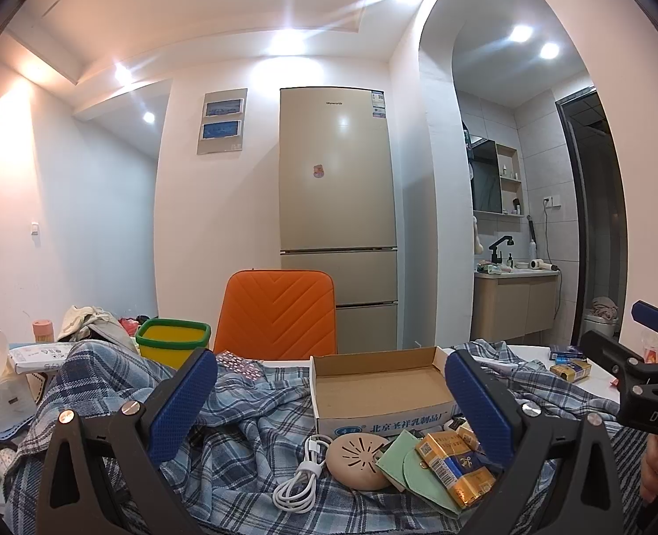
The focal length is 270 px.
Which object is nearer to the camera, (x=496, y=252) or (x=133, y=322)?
(x=496, y=252)

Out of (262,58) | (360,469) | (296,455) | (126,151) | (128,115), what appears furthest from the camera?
(126,151)

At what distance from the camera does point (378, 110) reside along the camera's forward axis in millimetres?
1148

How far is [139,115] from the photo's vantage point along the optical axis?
6.216 ft

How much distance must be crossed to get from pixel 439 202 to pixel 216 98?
162.0 centimetres

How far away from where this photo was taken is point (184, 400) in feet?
0.251

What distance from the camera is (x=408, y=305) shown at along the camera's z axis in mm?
1668

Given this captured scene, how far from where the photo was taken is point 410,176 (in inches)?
61.15

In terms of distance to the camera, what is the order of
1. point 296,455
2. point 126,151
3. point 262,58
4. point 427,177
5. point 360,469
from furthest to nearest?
point 126,151, point 262,58, point 427,177, point 296,455, point 360,469

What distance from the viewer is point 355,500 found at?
18.1 centimetres

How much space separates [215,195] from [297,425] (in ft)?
5.179

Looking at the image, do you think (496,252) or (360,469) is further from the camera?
(496,252)

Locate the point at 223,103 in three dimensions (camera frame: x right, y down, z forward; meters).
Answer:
(-0.732, -1.140, 1.530)

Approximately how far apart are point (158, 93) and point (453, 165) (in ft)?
7.787

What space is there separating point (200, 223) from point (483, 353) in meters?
1.646

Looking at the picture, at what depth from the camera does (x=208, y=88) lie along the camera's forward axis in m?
1.511

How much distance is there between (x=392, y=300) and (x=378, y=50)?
1.766 m

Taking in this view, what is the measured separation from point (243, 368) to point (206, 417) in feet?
0.683

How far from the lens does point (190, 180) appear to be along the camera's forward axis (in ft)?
5.079

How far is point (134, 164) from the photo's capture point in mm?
2606

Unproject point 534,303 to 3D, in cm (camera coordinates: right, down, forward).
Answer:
(131.9, 22.5, 136.0)

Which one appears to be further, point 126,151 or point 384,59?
point 126,151

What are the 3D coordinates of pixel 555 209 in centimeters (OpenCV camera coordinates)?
(172.9, -45.2, 149.7)
